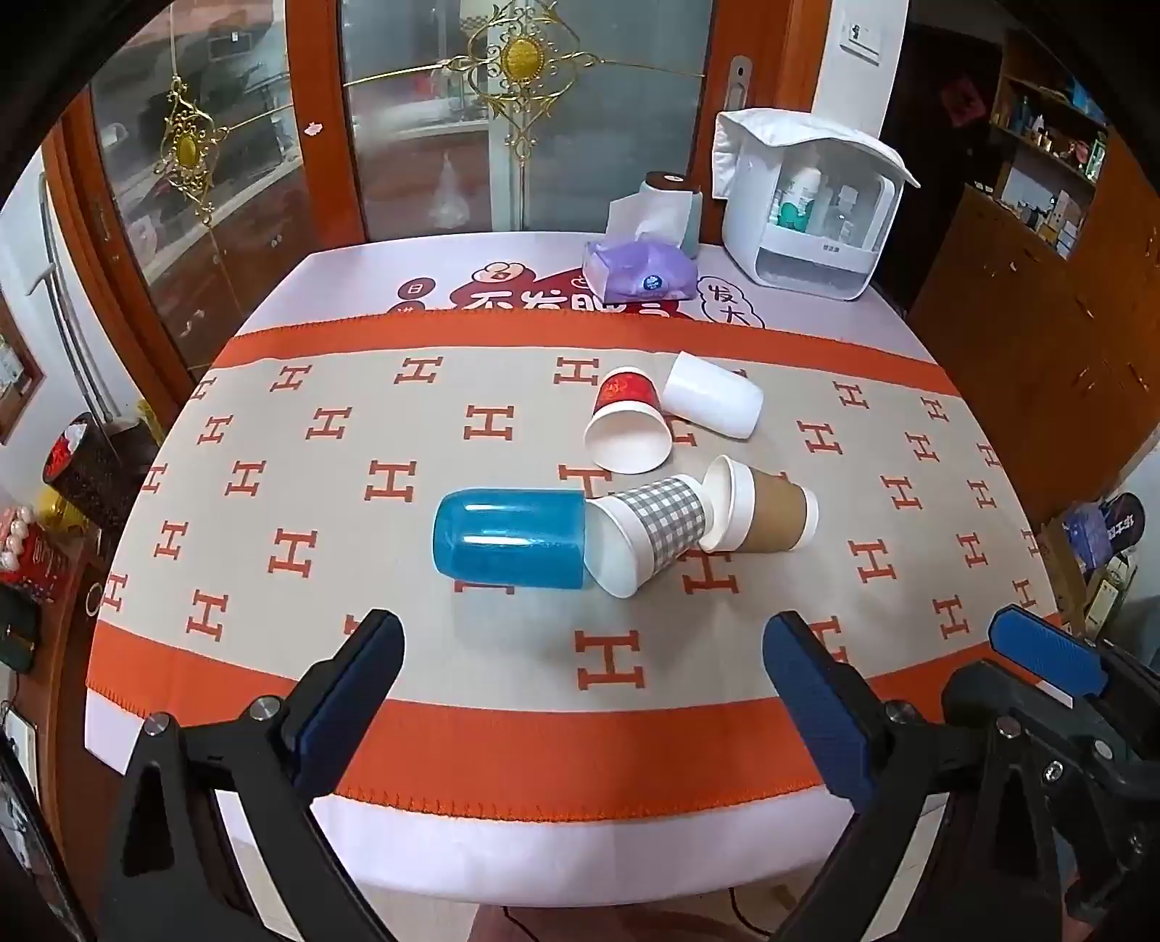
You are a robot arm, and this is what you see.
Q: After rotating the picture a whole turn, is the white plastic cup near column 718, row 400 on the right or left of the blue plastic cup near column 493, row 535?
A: right
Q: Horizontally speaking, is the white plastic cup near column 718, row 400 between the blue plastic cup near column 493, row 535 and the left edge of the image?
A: no
